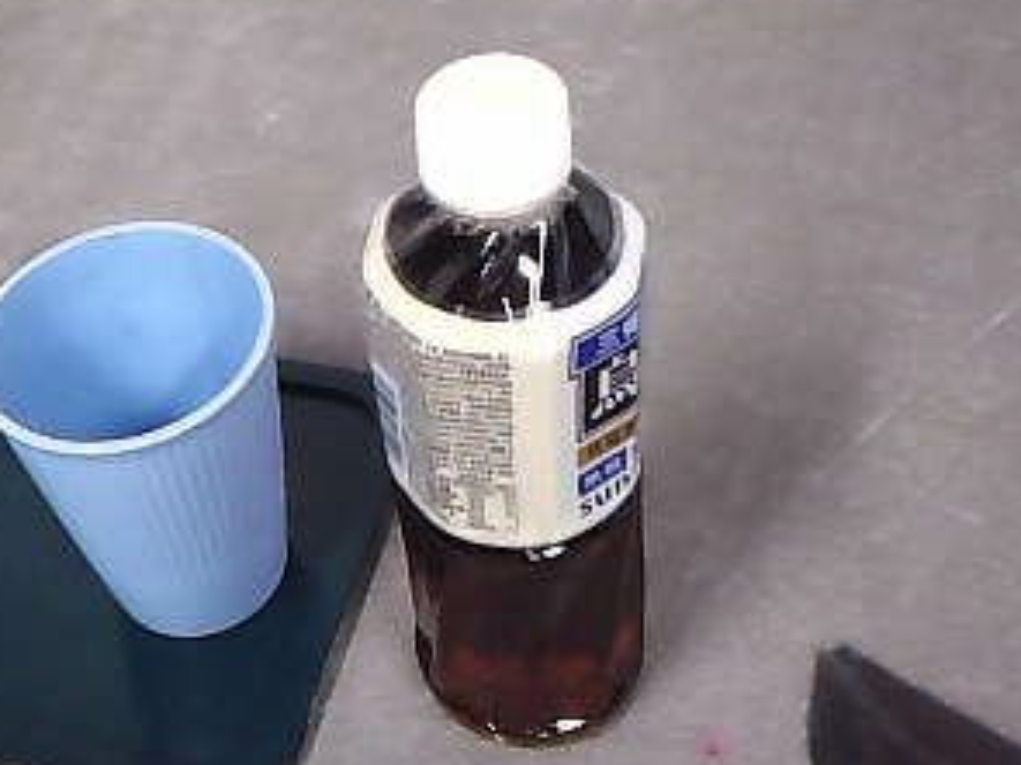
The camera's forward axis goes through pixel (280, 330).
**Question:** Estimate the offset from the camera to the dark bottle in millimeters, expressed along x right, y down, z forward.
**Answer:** (51, 18, 328)

